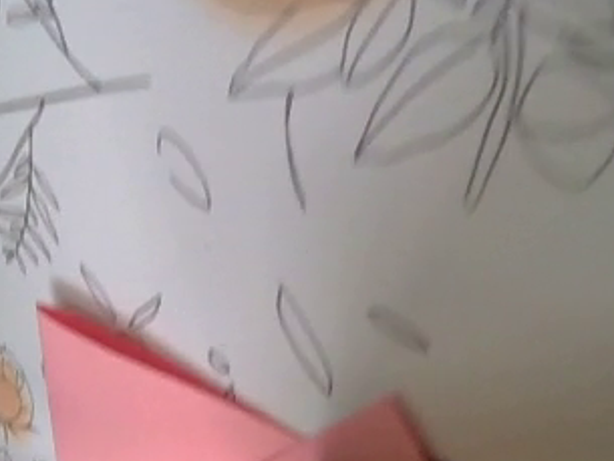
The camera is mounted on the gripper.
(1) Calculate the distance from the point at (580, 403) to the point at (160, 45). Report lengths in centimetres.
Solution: ~5.9 centimetres
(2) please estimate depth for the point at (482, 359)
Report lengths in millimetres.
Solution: ~74 millimetres
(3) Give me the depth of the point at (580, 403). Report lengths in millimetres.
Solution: ~68 millimetres
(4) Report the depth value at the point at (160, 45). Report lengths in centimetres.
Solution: ~9.1 centimetres
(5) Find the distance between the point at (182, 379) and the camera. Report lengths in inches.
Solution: ~4.2 inches
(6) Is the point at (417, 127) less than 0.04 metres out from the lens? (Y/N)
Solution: N
